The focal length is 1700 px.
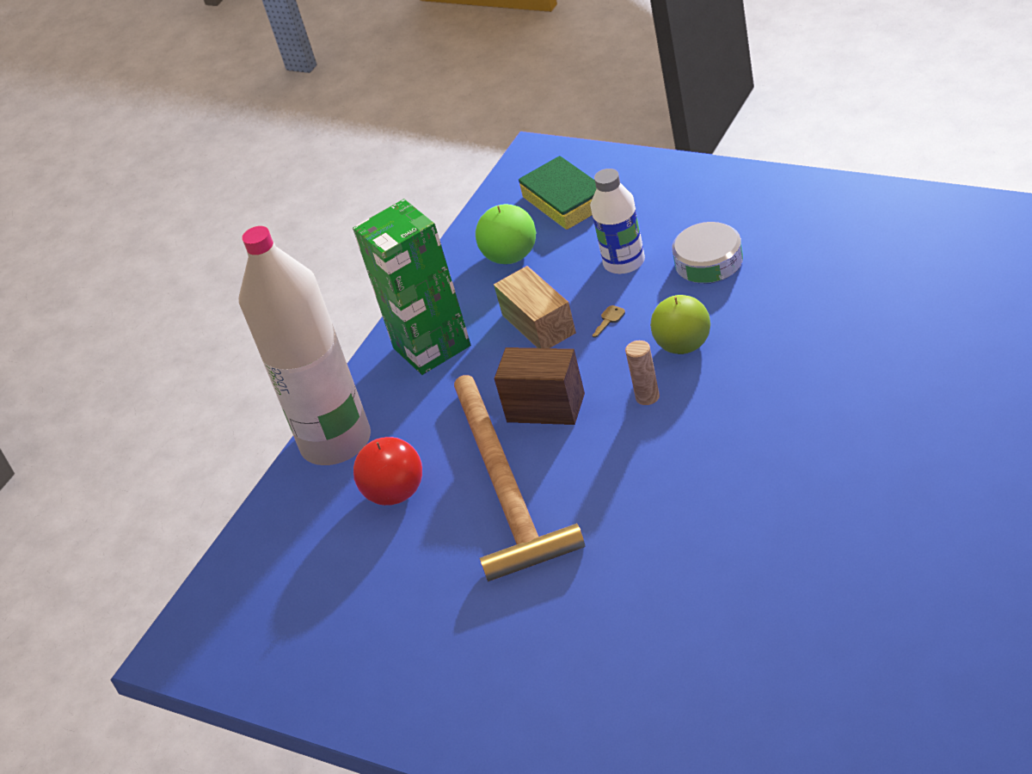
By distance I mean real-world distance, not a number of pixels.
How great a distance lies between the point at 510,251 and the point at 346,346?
4.059 feet

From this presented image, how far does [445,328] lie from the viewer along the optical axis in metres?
2.05

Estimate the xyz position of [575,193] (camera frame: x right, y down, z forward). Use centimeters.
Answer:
(7.8, -25.2, 222.5)

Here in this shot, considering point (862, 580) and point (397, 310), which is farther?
point (397, 310)

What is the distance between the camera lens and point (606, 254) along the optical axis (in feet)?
6.97

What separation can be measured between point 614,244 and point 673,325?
0.615 ft

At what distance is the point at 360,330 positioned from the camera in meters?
3.37

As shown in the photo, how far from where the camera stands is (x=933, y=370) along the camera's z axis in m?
1.90

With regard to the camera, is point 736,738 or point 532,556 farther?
point 532,556

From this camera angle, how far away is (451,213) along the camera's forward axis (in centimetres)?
359.3

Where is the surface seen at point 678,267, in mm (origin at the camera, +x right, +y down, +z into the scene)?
(199, -148, 2096)

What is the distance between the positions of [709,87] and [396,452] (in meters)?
1.81

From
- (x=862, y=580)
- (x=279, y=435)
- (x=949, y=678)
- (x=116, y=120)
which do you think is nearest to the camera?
(x=949, y=678)

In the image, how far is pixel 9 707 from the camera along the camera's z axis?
2.84 m

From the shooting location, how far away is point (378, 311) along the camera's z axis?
3403mm

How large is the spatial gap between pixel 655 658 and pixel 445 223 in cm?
200.1

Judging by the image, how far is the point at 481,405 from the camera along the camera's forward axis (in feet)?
6.49
